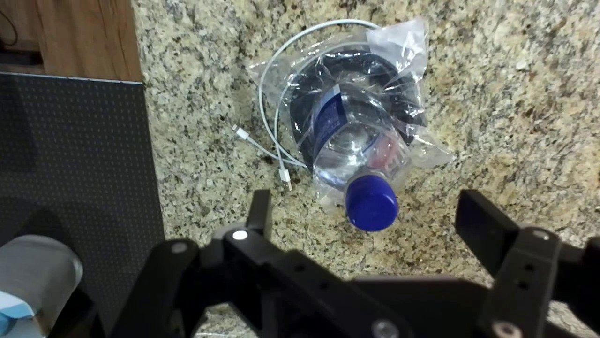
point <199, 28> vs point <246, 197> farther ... Point <246, 197>
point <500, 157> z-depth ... 0.381m
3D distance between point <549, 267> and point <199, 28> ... 0.323m
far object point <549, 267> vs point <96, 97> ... Point <96, 97>
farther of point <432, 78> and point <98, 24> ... Point <98, 24>
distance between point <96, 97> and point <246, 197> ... 1.098m
